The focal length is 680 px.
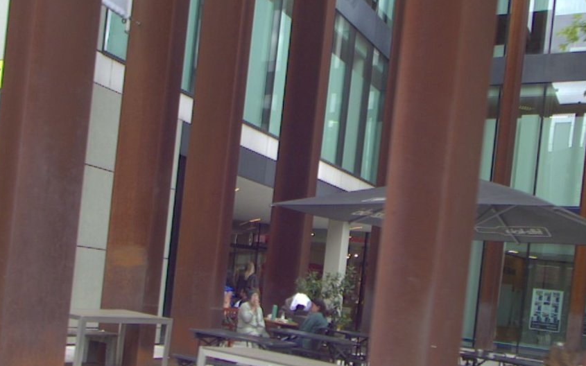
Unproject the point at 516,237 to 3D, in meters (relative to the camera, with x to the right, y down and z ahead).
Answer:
(3.17, 0.76, 9.92)

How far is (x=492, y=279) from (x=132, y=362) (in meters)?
13.9

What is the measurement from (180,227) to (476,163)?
6932mm

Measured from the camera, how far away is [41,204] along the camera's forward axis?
5862mm

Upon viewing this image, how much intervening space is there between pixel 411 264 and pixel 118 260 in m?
6.04

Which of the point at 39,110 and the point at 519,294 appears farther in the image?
the point at 519,294

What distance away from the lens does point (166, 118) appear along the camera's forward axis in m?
9.35

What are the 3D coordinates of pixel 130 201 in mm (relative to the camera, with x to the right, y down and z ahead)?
(-2218, 235, 9233)

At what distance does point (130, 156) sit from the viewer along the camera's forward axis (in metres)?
9.32

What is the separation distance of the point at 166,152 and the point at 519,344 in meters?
15.8

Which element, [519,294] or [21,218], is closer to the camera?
[21,218]

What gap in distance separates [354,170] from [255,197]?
20.9ft

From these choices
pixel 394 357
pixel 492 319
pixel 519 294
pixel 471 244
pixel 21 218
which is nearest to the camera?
pixel 394 357

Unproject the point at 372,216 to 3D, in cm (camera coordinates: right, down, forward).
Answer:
(112, 47, 982)

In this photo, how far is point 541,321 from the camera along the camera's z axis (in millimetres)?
21327

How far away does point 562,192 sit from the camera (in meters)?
22.2

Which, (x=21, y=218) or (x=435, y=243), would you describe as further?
(x=21, y=218)

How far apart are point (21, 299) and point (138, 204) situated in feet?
11.8

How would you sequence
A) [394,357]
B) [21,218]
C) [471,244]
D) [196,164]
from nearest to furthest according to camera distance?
[394,357] < [471,244] < [21,218] < [196,164]

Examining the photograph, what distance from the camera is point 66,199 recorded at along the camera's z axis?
611 centimetres

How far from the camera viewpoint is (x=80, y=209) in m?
6.24

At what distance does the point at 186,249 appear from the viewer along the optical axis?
34.8 feet

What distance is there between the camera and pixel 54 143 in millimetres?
5979
